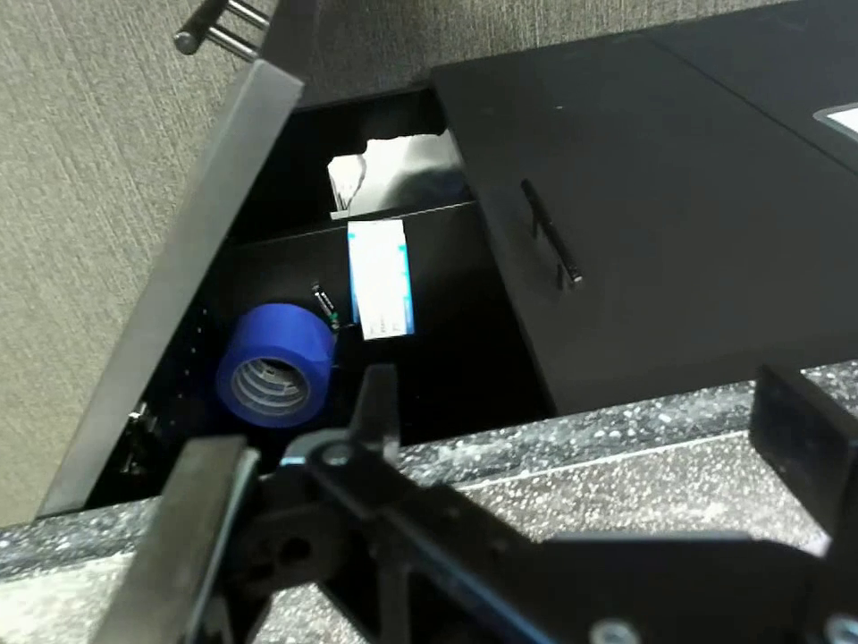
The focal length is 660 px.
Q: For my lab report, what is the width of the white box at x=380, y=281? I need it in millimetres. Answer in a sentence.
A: The real-world width of the white box at x=380, y=281 is close to 60mm.
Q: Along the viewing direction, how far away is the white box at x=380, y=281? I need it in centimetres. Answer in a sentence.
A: The white box at x=380, y=281 appears at a camera distance of 66.0cm.
